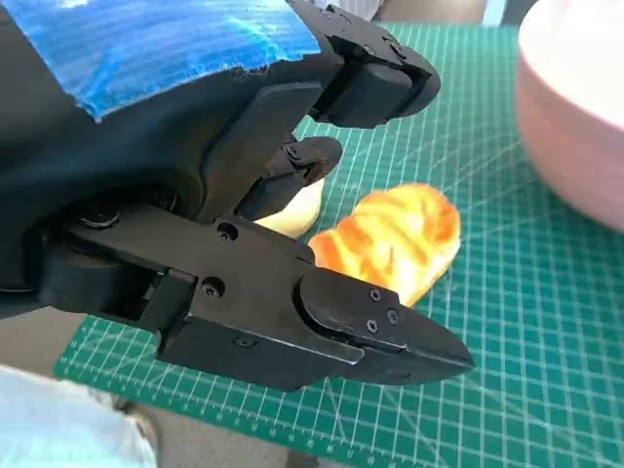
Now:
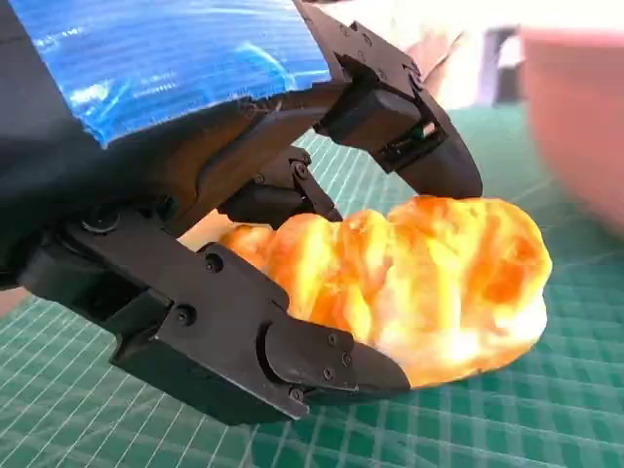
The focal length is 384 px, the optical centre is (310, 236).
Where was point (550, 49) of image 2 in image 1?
[542, 92]
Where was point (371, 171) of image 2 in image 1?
hidden
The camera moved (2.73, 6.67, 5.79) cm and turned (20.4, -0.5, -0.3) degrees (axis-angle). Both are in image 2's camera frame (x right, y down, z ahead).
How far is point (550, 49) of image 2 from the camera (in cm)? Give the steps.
In image 1: (542, 92)
Lens distortion: small
With the camera's turn undone = (542, 92) rotated by (-20.4, 0.5, 0.3) degrees = (532, 236)
Disparity in y = 236 - 49 = 187 px
Pixels from centre = 236 - 236 = 0 px
Depth = (focal length * move down - pixels from centre * move ahead) / disparity = (384 * 6.67 - 0 * 5.79) / 187 = (2561.28 - 0) / 187 = 2561.28 / 187 = 13.7 cm
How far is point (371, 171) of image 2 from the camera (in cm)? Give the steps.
In image 1: hidden, so can't triangulate
Depth ~ 29.3 cm
